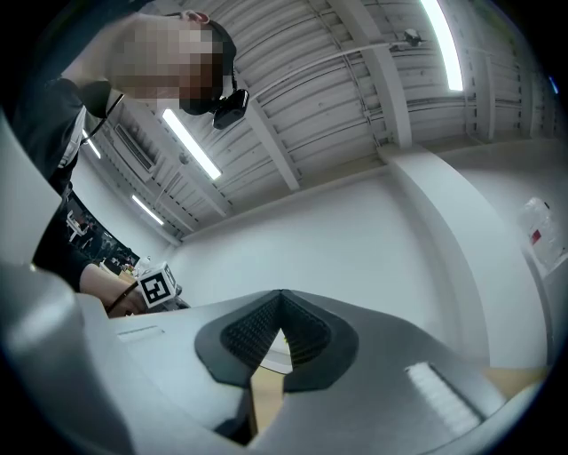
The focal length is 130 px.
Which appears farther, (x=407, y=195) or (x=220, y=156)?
(x=220, y=156)

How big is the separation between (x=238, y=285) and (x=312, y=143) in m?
2.028

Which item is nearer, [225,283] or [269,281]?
[269,281]

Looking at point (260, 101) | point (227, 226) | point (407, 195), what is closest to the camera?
point (407, 195)

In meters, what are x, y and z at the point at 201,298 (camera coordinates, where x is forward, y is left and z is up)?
(1.583, 1.162, -1.019)

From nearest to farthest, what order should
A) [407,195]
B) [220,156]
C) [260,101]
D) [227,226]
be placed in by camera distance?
[407,195]
[260,101]
[220,156]
[227,226]

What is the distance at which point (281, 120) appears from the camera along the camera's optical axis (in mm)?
1459

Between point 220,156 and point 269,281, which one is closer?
point 269,281

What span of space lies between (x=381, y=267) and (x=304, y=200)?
1.235 m

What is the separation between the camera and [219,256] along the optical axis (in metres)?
1.968

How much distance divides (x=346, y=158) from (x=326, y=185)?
0.532m

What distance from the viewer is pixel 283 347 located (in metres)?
0.824

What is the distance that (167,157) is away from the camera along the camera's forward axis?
1.553 m

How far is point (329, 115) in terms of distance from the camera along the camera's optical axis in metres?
1.312

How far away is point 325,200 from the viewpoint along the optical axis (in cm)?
160.7

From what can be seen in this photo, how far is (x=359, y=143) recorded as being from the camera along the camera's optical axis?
1471mm

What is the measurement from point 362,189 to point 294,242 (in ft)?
3.288

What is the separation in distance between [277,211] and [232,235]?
890 mm

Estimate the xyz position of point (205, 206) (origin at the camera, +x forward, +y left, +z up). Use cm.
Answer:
(256.5, 165.6, 40.3)

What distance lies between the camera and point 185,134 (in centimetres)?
116.9

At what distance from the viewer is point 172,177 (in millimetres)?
1997

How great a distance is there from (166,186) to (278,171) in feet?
7.620

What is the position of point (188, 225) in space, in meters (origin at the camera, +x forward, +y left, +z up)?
(2.772, 2.258, 0.013)
